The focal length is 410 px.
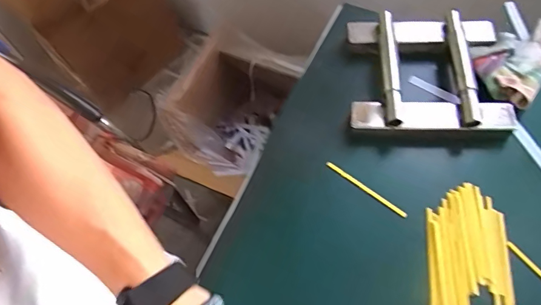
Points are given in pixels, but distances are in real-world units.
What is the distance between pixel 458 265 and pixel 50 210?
393 mm

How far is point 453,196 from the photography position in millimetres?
480

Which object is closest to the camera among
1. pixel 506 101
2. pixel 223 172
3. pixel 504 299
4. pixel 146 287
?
pixel 146 287

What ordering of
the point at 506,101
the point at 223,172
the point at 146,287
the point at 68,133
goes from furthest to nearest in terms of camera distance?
the point at 223,172, the point at 506,101, the point at 68,133, the point at 146,287

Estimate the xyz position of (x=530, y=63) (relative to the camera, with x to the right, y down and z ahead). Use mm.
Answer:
(339, -116, 533)

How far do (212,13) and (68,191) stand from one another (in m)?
1.288

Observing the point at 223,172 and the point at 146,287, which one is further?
the point at 223,172

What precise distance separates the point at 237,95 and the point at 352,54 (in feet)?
2.067

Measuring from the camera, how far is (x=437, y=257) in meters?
0.446

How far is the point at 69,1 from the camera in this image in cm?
135.3

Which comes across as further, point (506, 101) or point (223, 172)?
point (223, 172)

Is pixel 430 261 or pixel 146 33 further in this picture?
pixel 146 33

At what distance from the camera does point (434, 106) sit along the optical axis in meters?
0.513

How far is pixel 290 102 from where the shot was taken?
56.0 centimetres

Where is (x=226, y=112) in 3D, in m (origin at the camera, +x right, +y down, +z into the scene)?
(-0.126, -0.115, 1.197)

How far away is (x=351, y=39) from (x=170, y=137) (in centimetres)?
54.3

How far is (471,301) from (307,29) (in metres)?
1.144

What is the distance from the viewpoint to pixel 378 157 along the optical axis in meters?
0.520

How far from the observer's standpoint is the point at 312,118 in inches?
21.30

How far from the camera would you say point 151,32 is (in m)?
1.210

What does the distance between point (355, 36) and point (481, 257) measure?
32.8 centimetres

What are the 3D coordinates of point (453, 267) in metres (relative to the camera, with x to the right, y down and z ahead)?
(0.197, 0.123, 0.439)

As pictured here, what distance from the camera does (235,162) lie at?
1.053 metres
